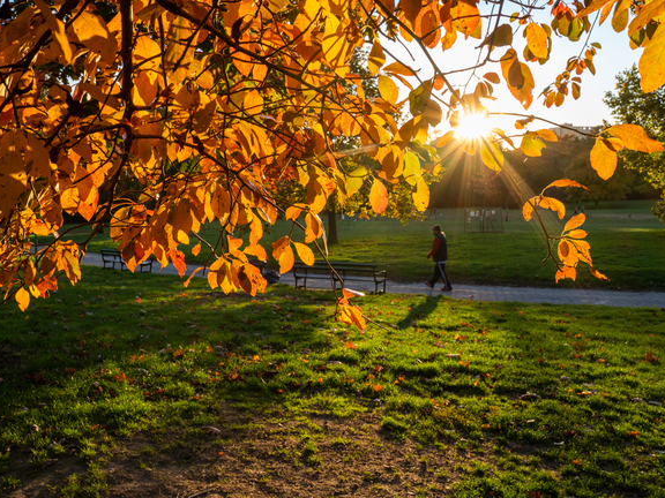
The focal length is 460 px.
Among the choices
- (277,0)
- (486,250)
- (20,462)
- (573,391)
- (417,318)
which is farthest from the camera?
(486,250)

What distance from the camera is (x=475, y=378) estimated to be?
4855 millimetres

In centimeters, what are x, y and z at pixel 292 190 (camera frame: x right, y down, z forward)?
(-87, -126, 994)

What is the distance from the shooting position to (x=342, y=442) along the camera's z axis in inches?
137

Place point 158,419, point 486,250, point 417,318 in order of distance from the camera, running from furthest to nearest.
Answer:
point 486,250 → point 417,318 → point 158,419

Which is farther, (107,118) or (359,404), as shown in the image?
(359,404)

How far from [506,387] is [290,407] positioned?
83.9 inches

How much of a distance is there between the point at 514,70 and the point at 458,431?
3216 millimetres

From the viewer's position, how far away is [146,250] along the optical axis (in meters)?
1.71

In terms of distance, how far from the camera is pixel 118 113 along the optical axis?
4.97 ft

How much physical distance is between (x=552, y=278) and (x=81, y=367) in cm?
1169

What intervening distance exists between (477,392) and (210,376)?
2.62 metres

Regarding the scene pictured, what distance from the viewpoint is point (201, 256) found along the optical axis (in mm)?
16605

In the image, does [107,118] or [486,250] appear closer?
[107,118]

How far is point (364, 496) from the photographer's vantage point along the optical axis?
291 centimetres

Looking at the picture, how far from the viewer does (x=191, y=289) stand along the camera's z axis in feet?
33.9

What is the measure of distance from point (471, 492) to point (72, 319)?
6.25 meters

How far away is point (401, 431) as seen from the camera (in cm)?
370

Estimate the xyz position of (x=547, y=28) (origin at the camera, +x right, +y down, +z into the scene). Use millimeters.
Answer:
(666, -688, 1495)

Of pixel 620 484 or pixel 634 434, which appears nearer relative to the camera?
pixel 620 484

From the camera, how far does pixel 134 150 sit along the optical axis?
1.69 meters

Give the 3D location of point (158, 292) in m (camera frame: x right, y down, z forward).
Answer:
(-3.81, 0.95, 9.87)

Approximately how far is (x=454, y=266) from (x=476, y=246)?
5.34m
